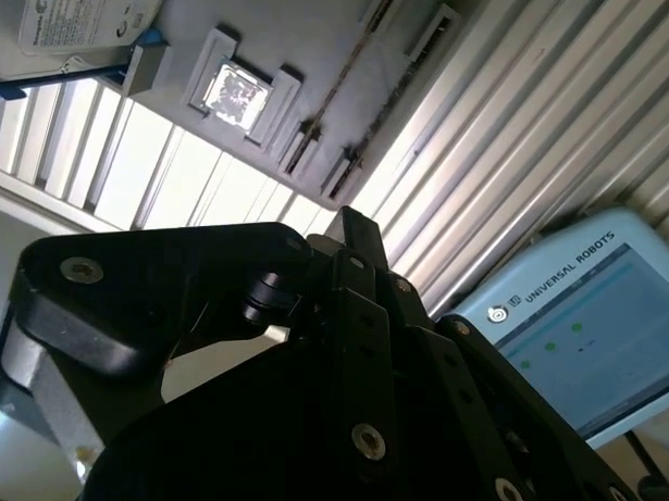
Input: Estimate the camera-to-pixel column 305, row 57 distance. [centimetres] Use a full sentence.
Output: Pixel column 305, row 57 has a depth from the camera of 28 cm.
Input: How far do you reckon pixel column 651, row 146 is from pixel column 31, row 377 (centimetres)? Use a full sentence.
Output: A straight line from pixel column 651, row 146 to pixel column 31, row 377 would be 38 cm long.
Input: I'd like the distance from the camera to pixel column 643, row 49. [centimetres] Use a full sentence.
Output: The depth of pixel column 643, row 49 is 28 cm.
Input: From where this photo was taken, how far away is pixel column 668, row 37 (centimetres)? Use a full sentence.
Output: Pixel column 668, row 37 has a depth from the camera of 28 cm.
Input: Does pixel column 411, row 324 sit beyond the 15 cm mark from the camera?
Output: No
